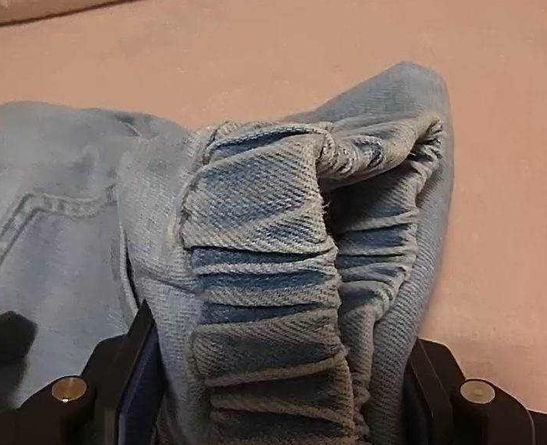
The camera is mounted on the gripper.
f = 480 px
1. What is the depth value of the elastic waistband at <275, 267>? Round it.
approx. 9 cm
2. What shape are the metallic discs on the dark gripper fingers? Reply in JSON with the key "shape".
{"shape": "round"}
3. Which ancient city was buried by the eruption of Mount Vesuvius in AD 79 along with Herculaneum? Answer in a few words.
Pompeii
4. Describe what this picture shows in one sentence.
A gripper with two dark fingers is positioned at a bunched-up piece of light blue denim clothing with a gathered band, lying on a pinkish surface.
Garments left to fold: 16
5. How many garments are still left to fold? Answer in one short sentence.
There are 16 garments left to fold.
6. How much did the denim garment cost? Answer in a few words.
Can't tell from the photo.
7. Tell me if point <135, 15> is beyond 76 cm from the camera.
no
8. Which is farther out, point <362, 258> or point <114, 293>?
point <114, 293>
